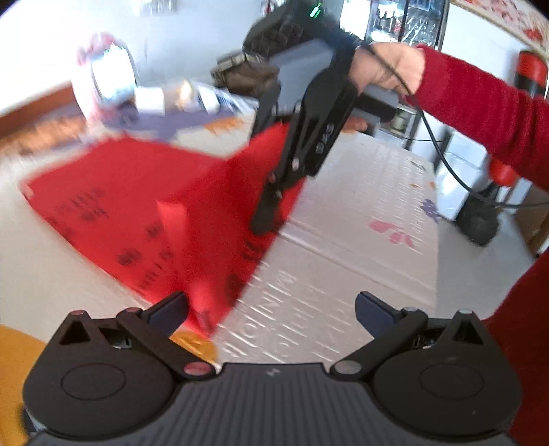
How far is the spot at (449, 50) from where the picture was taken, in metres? In camera coordinates, the spot at (449, 50) has a depth of 1.304m.
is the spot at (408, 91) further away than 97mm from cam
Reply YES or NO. YES.
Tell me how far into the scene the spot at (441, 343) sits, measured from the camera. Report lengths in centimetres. The z-distance from the camera to the spot at (441, 343) is 6.2cm.
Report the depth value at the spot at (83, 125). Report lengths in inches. Measured from the camera, the spot at (83, 125) is 16.9in away.
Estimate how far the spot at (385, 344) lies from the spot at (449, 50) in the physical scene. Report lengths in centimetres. The distance from the spot at (449, 50) to the spot at (385, 344) is 243.4cm.
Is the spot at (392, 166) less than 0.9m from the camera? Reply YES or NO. YES.
